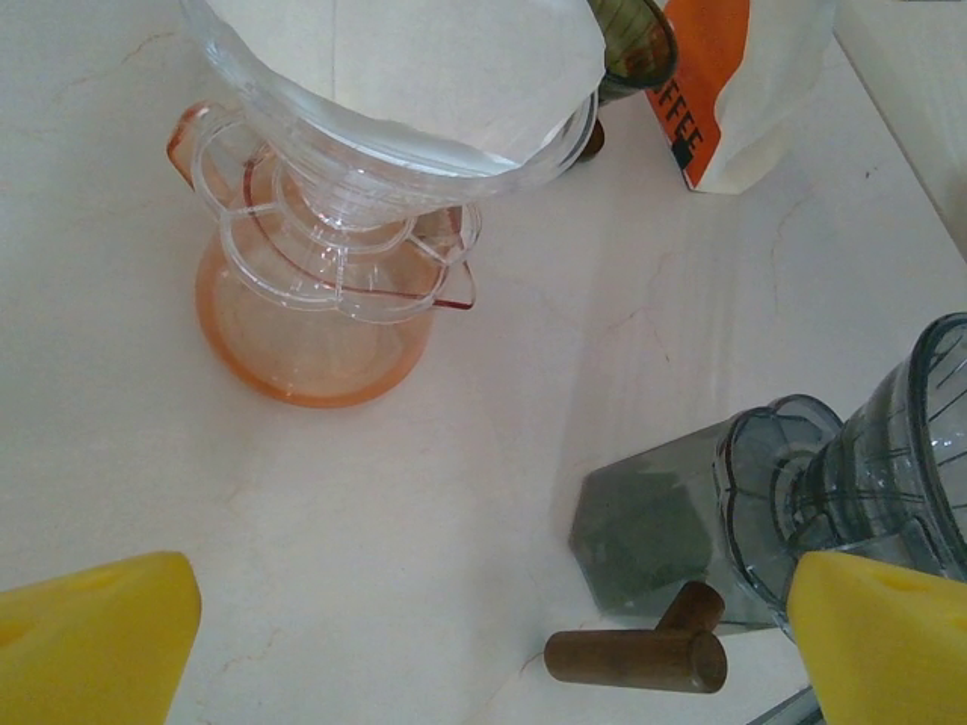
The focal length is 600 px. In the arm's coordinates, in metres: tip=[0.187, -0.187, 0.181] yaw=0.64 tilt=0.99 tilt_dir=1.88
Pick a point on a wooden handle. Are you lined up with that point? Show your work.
Wooden handle: at (676, 660)
Going straight down, the gripper lands at: (308, 628)
Error right in the picture: about 0.104 m
Error up in the picture: about -0.013 m
Picture right, in the arm's axes = (cos(yaw), sin(yaw)) = (cos(0.64), sin(0.64)) = (0.802, 0.597)
Picture up, in the arm's axes = (-sin(yaw), cos(yaw)) = (-0.597, 0.802)
Move = error right * picture right + error up * picture up = 0.104 * (0.802, 0.597) + (-0.013) * (-0.597, 0.802) = (0.091, 0.052) m
Goal = tip + move = (0.187, -0.187) + (0.091, 0.052) = (0.278, -0.135) m
Length of the move = sqrt(0.091^2 + 0.052^2) = 0.105 m
Lined up (within 0.02 m)? 0.105 >= 0.02, so no
